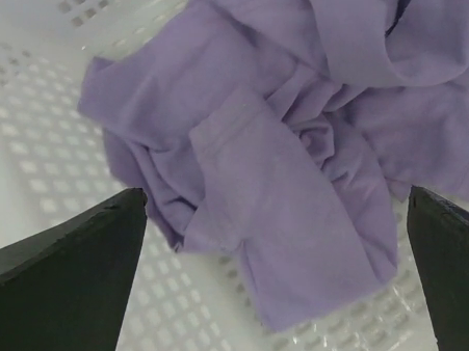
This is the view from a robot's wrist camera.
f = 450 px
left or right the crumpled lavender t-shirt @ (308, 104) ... Right.
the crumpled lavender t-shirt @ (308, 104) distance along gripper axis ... 85 mm.
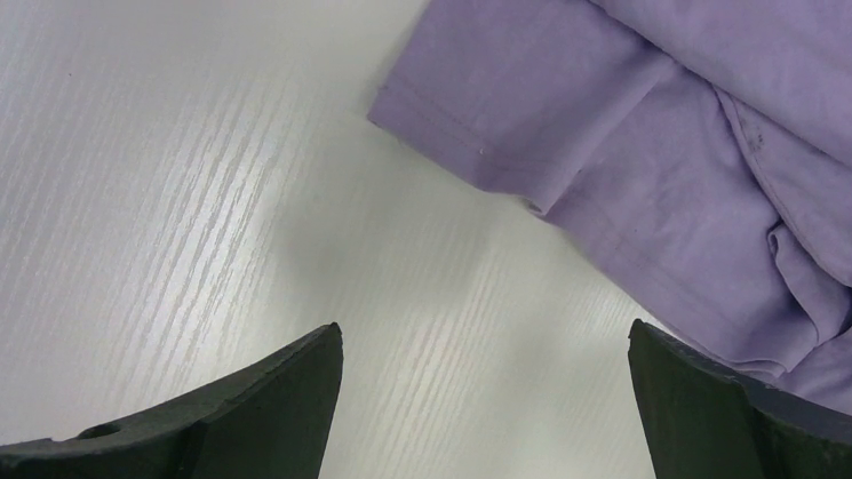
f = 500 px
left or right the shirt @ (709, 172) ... Right.
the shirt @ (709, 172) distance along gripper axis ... 118 mm.
